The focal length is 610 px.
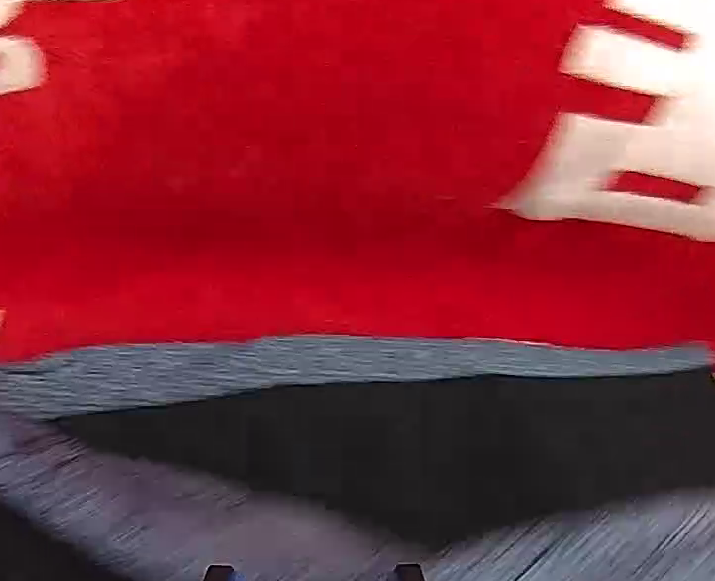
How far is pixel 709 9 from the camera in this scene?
0.23 m

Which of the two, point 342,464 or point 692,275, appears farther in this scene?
point 692,275

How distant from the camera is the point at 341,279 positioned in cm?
29.5

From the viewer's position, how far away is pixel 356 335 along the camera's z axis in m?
0.29

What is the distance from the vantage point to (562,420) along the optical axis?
0.30 meters

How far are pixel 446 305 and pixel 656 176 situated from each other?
0.14 metres

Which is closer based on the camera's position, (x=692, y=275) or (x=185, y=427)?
(x=185, y=427)

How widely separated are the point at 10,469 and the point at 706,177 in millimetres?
382

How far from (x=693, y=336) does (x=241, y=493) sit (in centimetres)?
32.1

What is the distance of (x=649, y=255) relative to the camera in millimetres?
332

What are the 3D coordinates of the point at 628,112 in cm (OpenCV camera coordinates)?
(13.1, -9.2, 26.8)

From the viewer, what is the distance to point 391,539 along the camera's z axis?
0.24 m

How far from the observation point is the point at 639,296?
34.4cm

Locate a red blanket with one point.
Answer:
(269, 128)

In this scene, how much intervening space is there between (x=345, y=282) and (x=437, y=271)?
47 mm

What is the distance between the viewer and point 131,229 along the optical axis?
0.25m

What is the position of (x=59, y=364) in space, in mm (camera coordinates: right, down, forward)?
(-134, 29, 251)
